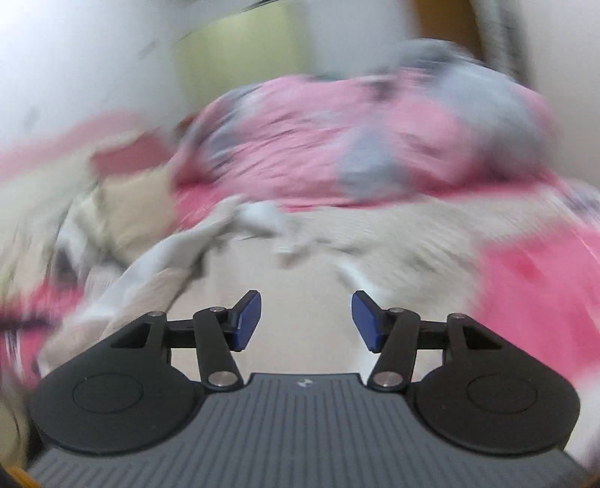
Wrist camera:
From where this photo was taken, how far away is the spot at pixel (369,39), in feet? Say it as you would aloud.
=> Seven feet.
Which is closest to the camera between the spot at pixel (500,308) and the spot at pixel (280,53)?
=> The spot at pixel (500,308).
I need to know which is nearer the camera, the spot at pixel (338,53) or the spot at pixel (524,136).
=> The spot at pixel (524,136).
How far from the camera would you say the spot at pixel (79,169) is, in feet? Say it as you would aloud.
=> Four feet.
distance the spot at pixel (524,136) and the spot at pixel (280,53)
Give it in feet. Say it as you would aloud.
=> Seven feet.
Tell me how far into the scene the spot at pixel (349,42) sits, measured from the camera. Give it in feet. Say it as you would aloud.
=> Seven feet.
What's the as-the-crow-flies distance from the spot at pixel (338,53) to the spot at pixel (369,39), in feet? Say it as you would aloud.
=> One foot.
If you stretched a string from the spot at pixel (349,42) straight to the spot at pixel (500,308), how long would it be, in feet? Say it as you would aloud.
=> Eight feet.
